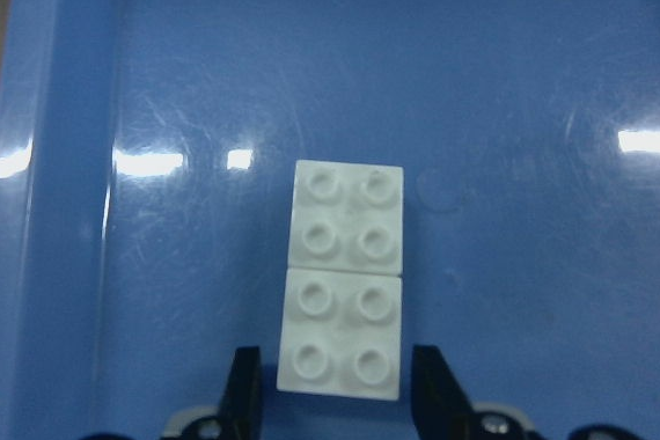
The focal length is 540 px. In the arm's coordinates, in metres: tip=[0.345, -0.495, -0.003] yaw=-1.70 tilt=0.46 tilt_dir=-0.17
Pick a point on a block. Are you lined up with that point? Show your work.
Block: pixel (342, 323)
Where the gripper would land: (337, 381)
Error right in the image ≈ 0.000 m
Error up in the image ≈ 0.014 m
Image right, in the arm's axes = (cos(yaw), sin(yaw)) = (cos(-1.70), sin(-1.70)) = (-0.129, -0.992)
Image up, in the arm's axes = (-sin(yaw), cos(yaw)) = (0.992, -0.129)
Move = error right × image right + error up × image up = 0.000 × (-0.129, -0.992) + 0.014 × (0.992, -0.129) = (0.014, -0.002) m
Target = tip + move = (0.345, -0.495) + (0.014, -0.002) = (0.359, -0.497) m
Distance to move = √(0.014² + (-0.002)²) = 0.014 m
Lined up (within 0.02 m)? 0.014 < 0.02, so yes
